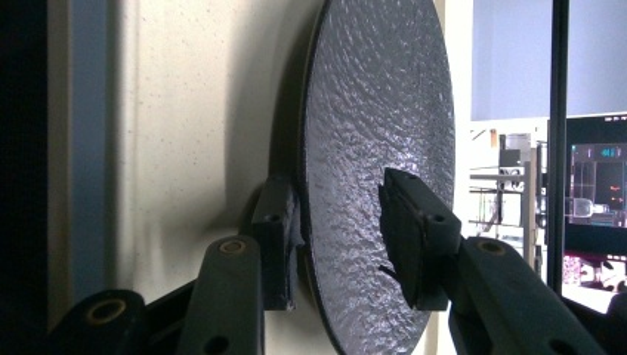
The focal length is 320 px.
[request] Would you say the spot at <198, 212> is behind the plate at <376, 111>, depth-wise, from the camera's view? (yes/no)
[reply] No.
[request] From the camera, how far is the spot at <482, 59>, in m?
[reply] 1.769 m.
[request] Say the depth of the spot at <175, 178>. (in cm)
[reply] 8.4 cm.
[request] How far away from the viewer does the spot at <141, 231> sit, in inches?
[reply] 3.0 in.
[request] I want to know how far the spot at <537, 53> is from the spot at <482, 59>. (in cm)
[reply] 25.1 cm.
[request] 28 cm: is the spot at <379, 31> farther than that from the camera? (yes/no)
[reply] No.
